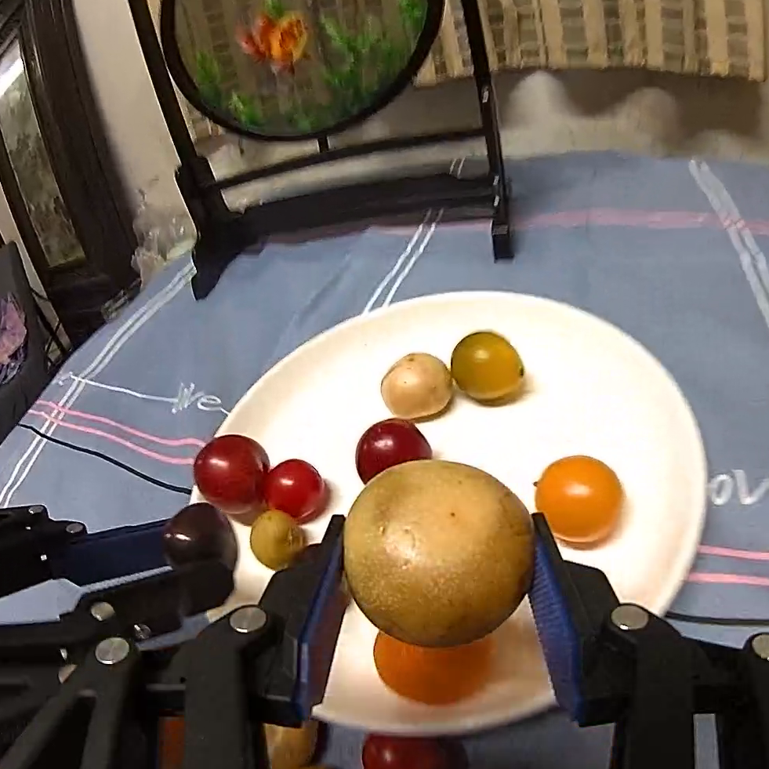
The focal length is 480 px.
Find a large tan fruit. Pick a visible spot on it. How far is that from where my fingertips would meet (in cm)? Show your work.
Where the fingertips would meet: at (445, 538), depth: about 12.9 cm
Large tan fruit: at (437, 538), depth: about 9.7 cm
Forward = object depth - fingertip depth = 9.7 - 12.9 = -3.2 cm
Right of the fingertips: about -0.2 cm
Down from the fingertips: about -0.9 cm
Distance = sqrt(forward^2 + right^2 + down^2) = sqrt((-3.2)^2 + (-0.2)^2 + (-0.9)^2) = 3.3 cm
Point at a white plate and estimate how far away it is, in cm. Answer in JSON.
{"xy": [597, 397], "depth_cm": 25.4}
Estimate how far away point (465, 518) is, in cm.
10.0
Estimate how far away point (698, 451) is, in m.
0.190
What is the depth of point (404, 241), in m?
0.469
